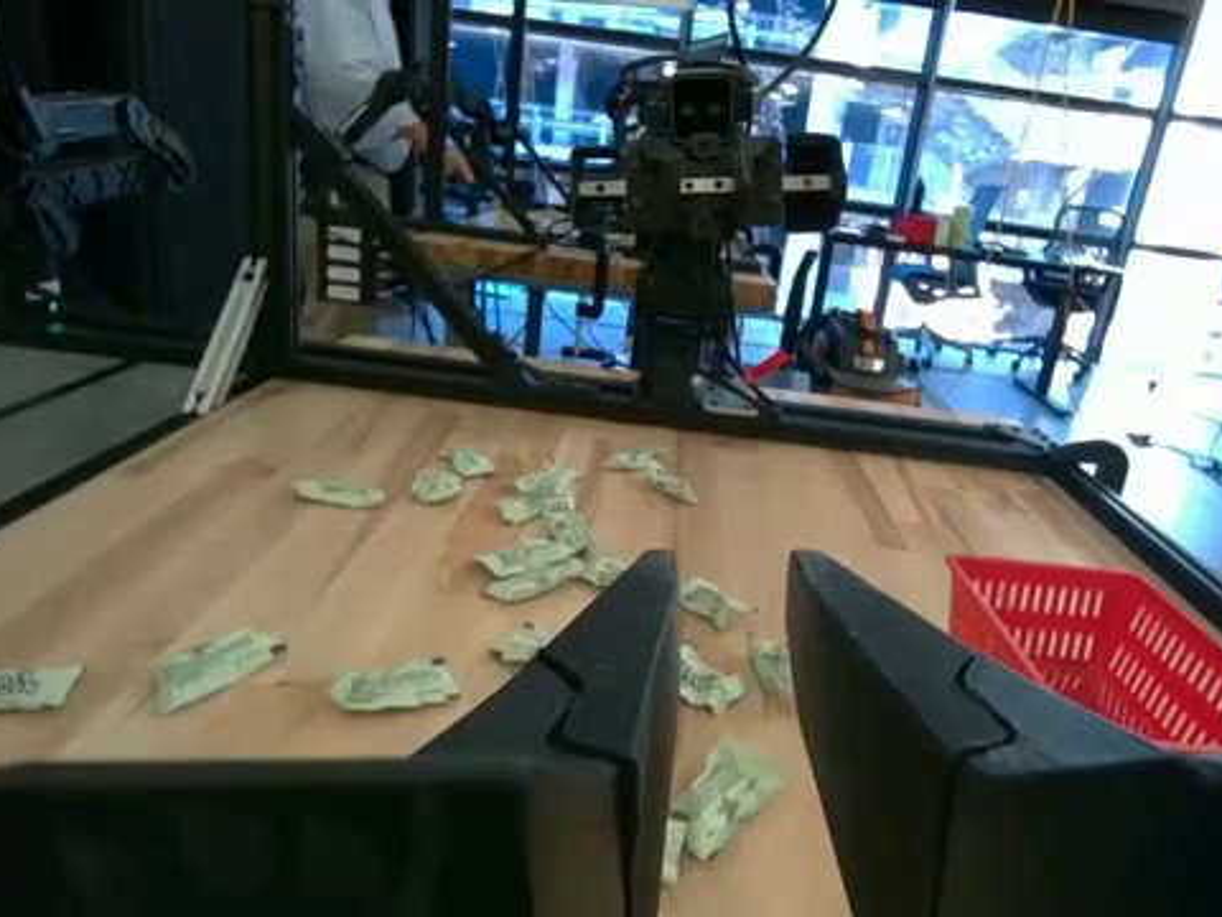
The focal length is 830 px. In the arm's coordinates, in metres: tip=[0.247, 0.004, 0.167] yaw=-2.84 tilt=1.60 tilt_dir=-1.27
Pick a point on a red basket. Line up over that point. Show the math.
Red basket: pixel (1075, 625)
Going straight down, the gripper lands: below the image
Error right in the image ≈ 0.224 m
Error up in the image ≈ 0.298 m
Image right, in the arm's axes = (cos(yaw), sin(yaw)) = (cos(-2.84), sin(-2.84)) = (-0.955, -0.297)
Image up, in the arm's axes = (-sin(yaw), cos(yaw)) = (0.297, -0.955)
Move = error right · image right + error up · image up = 0.224 · (-0.955, -0.297) + 0.298 · (0.297, -0.955) = (-0.125, -0.351) m
Goal = tip + move = (0.247, 0.004) + (-0.125, -0.351) = (0.122, -0.347) m
Distance to move = √((-0.125)² + (-0.351)²) = 0.373 m
Already lined up (within 0.02 m)? 0.373 ≥ 0.02, so no
